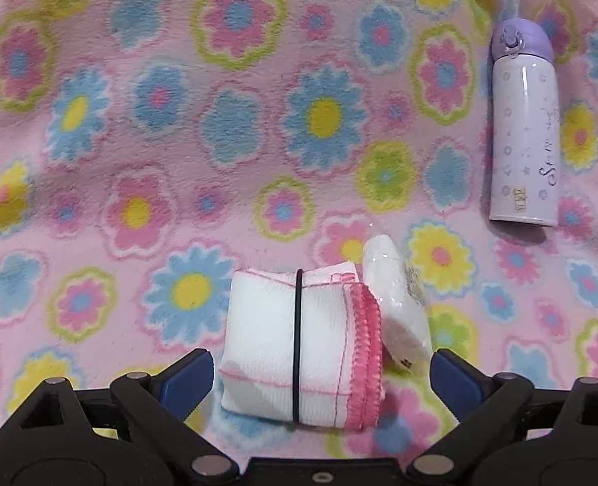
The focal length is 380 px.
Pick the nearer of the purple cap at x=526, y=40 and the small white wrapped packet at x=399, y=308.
small white wrapped packet
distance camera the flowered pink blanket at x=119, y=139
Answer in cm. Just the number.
24.5
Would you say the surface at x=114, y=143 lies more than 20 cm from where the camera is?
yes
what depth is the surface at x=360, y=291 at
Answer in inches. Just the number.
6.1
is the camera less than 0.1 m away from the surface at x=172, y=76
no
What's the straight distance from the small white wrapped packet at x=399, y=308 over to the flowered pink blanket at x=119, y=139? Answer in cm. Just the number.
22.1
